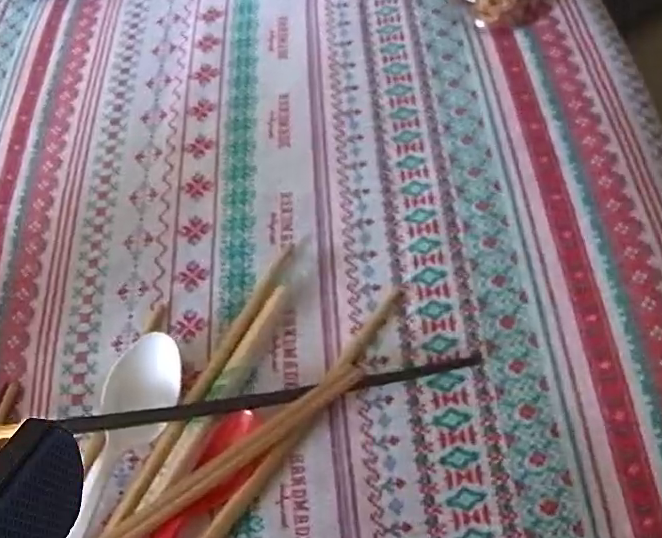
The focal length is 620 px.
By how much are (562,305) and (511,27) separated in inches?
7.76

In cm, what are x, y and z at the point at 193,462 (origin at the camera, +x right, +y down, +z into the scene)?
(-6.0, 8.4, 31.1)

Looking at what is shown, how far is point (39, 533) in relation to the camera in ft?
0.310

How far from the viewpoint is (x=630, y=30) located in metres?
0.808

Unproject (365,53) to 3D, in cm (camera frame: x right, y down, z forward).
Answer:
(2.0, -13.0, 43.5)

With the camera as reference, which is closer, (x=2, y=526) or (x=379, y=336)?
(x=2, y=526)

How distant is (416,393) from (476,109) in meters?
0.170

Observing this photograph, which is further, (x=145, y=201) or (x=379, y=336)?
(x=145, y=201)

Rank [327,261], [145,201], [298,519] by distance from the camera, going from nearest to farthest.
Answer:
[298,519] < [327,261] < [145,201]

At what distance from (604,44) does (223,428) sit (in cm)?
30.8

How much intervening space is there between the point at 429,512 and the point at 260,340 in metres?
0.110

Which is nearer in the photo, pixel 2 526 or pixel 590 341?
pixel 2 526

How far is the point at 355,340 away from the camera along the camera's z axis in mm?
333

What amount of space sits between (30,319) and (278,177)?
154 mm

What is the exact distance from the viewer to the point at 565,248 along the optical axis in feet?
1.113

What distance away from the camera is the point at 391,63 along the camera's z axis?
42.7 cm

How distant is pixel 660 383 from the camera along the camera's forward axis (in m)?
0.290

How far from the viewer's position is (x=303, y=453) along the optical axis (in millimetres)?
310

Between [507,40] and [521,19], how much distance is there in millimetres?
18

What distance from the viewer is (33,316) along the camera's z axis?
370mm

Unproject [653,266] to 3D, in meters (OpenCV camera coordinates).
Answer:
(0.148, 0.001, 0.320)

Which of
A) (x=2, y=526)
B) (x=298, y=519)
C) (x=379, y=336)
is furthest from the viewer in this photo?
(x=379, y=336)

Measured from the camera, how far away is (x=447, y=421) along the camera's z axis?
1.004ft
